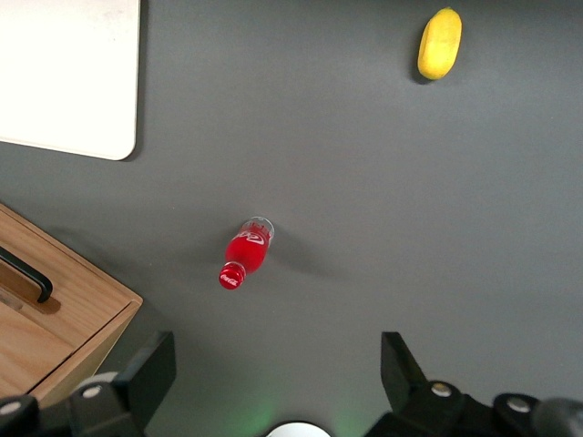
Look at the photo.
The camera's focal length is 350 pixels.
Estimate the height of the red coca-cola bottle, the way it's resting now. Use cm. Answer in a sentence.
It stands 19.1 cm high.
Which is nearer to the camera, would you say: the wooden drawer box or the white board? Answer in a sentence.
The wooden drawer box is nearer the lens.
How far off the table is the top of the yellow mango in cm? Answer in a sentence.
Its top is 4.7 cm up.
